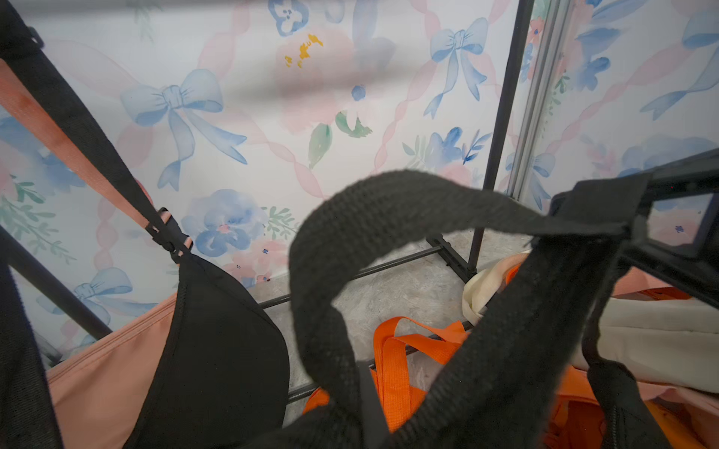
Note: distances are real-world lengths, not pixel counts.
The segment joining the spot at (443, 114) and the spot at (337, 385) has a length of 638 mm.
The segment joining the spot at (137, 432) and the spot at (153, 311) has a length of 145 mm.
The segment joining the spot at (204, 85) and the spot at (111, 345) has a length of 373 mm.
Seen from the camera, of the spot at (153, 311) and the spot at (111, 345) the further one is the spot at (153, 311).
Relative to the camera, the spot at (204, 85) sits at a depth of 410 mm.
